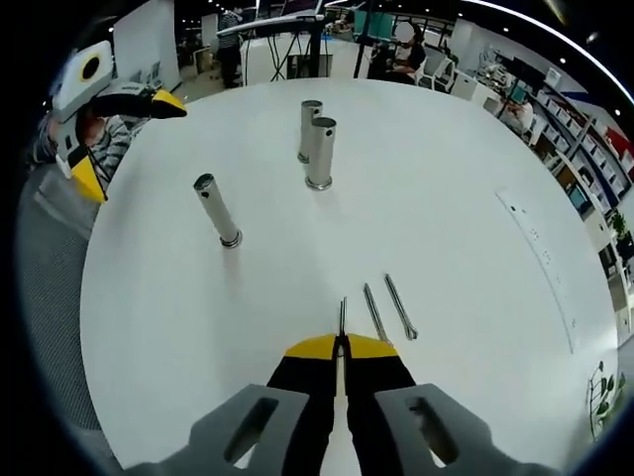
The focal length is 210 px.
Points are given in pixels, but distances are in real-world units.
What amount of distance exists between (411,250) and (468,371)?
0.12 metres

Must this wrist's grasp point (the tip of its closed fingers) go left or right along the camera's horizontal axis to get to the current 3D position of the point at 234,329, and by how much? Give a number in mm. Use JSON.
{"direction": "left", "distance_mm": 68}

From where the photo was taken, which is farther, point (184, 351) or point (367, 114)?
point (367, 114)

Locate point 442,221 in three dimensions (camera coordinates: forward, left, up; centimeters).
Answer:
(18.9, -11.3, 2.1)

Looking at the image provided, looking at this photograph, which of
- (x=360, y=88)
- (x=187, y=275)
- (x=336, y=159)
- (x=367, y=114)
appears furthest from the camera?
(x=360, y=88)

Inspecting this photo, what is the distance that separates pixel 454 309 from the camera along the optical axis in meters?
0.14

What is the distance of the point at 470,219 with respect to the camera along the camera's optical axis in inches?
7.75

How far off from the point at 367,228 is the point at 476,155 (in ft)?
0.99

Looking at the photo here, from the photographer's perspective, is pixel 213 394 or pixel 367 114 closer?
pixel 213 394

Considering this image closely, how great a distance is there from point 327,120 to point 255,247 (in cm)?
11.4

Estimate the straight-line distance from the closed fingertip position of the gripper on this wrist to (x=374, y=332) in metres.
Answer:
0.03

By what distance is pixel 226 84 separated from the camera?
7.487 ft

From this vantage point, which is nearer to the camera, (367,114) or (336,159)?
(336,159)

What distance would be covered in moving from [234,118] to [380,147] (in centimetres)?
23.0

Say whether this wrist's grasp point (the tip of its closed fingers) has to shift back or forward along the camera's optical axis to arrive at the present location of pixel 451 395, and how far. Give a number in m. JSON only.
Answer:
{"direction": "back", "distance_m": 0.020}

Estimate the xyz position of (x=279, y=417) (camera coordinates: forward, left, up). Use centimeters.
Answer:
(4.2, 1.4, -4.9)

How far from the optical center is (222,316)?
0.13 m

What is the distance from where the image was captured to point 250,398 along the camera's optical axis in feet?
0.16

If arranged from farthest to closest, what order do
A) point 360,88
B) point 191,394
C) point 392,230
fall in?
point 360,88
point 392,230
point 191,394

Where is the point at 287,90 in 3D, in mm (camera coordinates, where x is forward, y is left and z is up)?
(339, 85, 308)

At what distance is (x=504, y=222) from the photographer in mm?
205

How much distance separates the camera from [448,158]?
258 millimetres

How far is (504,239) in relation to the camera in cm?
19.0

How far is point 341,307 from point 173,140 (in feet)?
1.12

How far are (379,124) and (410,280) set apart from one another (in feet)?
0.81

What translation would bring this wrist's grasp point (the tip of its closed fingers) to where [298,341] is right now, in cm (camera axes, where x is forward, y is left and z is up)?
(-0.1, 2.4, -0.2)

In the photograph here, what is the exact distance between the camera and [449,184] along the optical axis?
22.3cm
